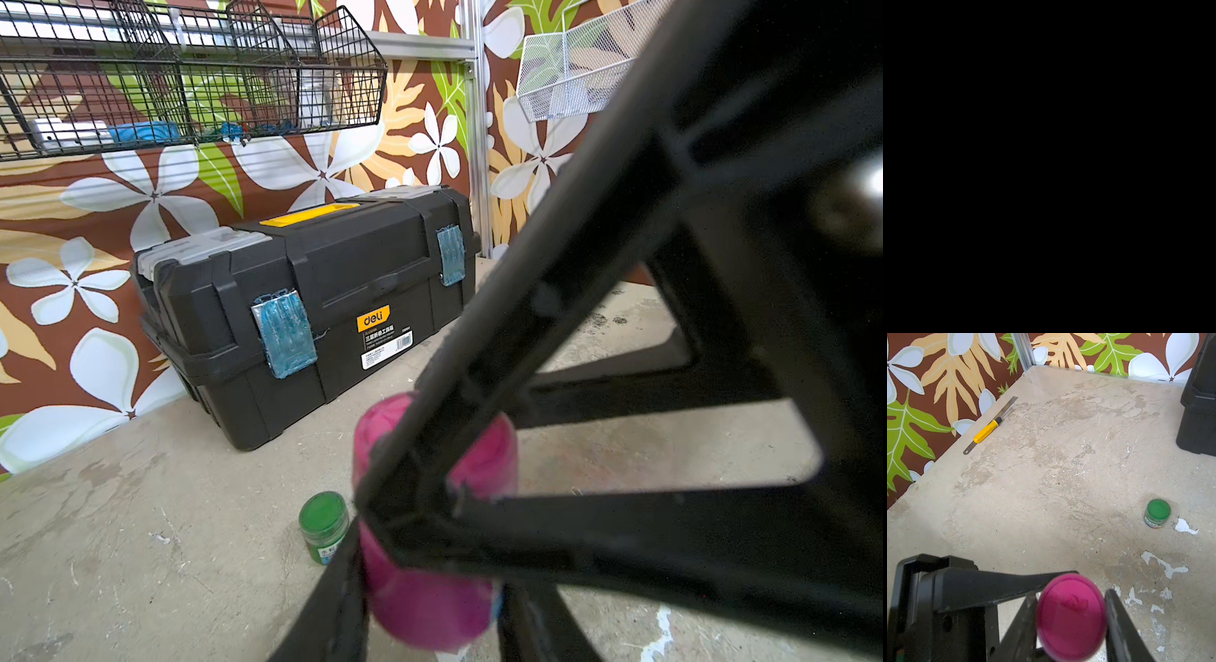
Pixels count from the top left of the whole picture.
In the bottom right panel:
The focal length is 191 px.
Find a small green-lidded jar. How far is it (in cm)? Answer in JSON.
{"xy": [1157, 511], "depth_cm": 27.9}
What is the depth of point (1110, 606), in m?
0.081
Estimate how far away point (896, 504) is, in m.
0.442
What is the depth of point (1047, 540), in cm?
32.7
